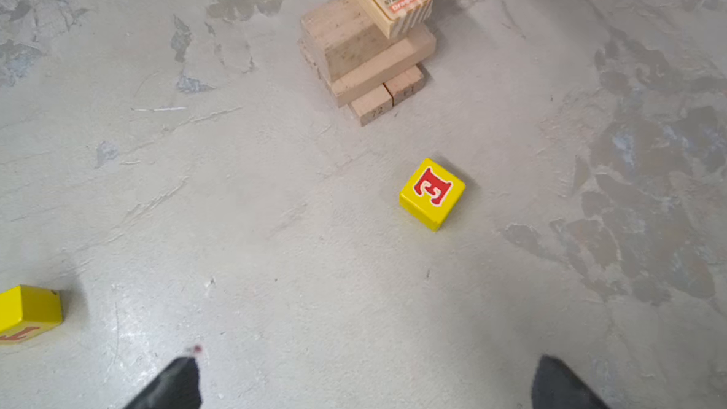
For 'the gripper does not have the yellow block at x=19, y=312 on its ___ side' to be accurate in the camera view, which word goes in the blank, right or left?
right
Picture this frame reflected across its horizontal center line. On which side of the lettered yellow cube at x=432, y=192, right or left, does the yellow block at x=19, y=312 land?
left
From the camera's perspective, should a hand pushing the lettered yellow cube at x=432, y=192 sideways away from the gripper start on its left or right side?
left
